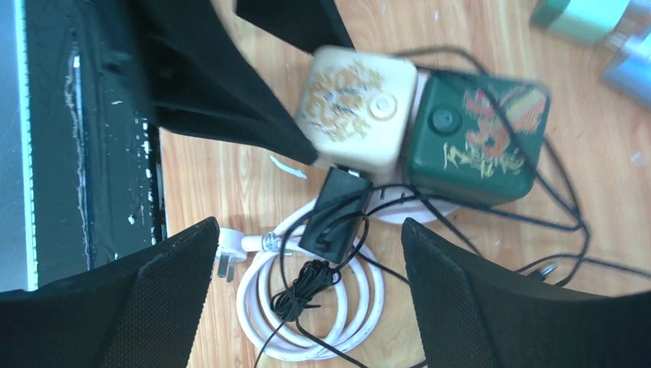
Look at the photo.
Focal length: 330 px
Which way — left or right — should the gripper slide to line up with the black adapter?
right
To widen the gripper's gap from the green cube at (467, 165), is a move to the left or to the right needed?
left
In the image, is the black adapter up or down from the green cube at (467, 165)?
down
